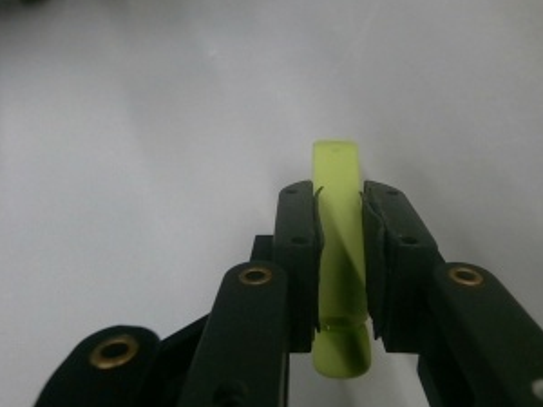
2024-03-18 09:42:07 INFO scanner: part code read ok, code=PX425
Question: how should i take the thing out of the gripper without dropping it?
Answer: hold it steady by an exposed end before slowly opening the jaws.

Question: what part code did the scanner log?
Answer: the scanner logged part code PX425.

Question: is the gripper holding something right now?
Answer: yes, there's an object pinched between its jaws.

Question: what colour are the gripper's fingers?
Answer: the gripper's fingers are black.

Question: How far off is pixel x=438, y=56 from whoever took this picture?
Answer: Around 0.159 metres

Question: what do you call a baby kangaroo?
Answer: a joey

